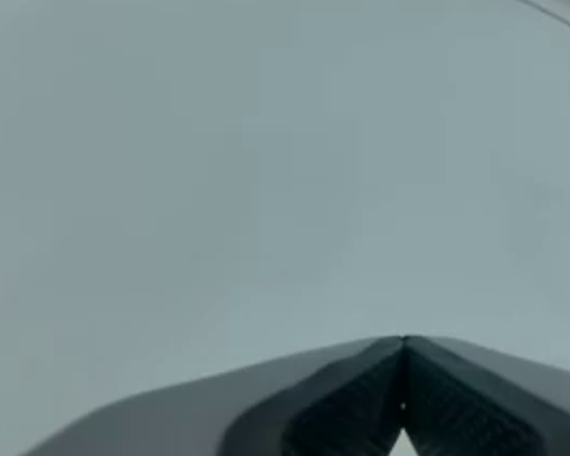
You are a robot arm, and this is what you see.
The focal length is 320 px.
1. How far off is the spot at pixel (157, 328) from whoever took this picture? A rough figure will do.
Around 12 in
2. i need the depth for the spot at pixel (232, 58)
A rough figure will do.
Around 16 in
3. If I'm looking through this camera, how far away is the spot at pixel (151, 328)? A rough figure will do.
Around 12 in
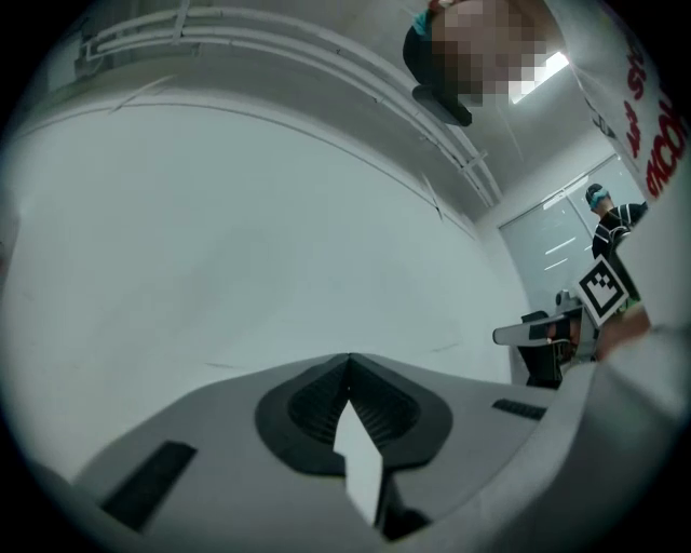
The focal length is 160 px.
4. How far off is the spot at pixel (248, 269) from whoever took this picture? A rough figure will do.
Around 12 in
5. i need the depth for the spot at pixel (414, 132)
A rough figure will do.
Around 44 in
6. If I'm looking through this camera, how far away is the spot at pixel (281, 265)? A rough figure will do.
Around 13 in
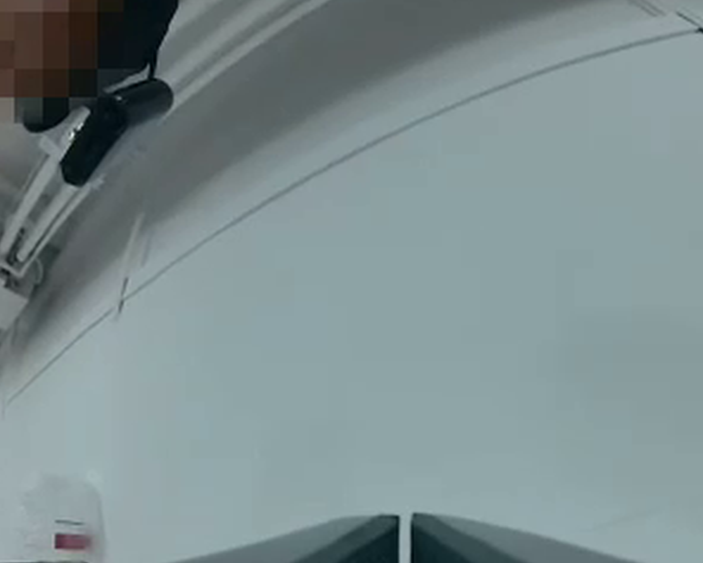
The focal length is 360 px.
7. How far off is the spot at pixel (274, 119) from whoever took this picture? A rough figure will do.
Around 46 in
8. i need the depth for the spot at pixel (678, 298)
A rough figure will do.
Around 14 in
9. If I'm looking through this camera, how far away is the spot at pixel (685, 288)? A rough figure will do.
Around 14 in
